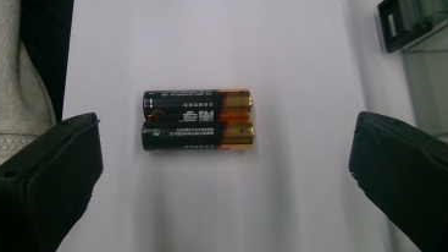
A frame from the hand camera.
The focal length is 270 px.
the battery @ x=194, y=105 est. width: 1.4cm
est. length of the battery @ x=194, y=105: 4.9cm
